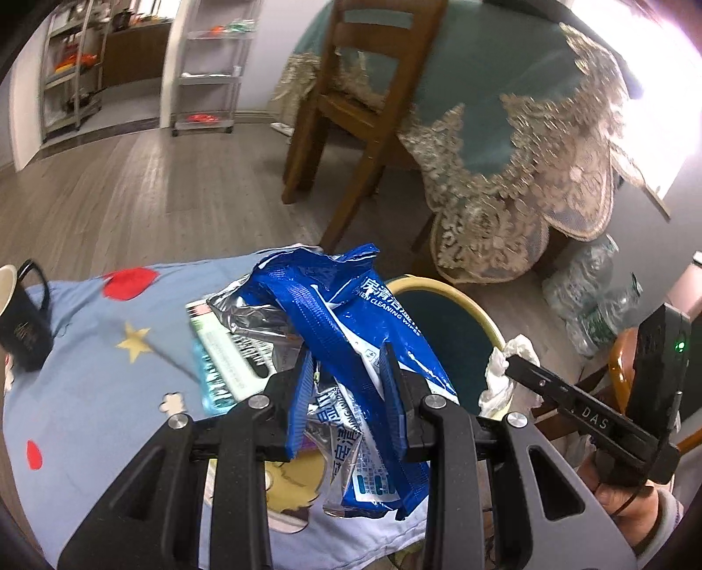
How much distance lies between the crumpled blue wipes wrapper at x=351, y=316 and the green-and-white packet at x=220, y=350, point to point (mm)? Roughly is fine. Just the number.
181
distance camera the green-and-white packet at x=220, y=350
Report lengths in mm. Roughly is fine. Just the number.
249
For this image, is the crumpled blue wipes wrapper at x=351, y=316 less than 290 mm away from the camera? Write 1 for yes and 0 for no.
1
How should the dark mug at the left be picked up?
Grip it by its handle and keep it upright in case there is liquid inside.
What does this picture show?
A black gripper holds a crumpled packet above a cartoon-patterned cloth, with a mug, a bin, a wooden chair and a lace-trimmed table nearby.
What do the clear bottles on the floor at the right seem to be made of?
Clear plastic
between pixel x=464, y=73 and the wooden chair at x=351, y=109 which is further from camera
wooden chair at x=351, y=109
